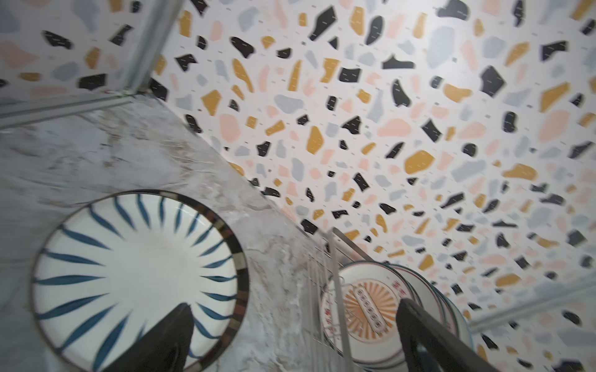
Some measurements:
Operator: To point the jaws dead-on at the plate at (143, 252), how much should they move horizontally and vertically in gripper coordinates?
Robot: 174 millimeters left, 78 millimeters down.
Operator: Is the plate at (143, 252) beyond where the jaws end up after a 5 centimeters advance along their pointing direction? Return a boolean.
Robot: True
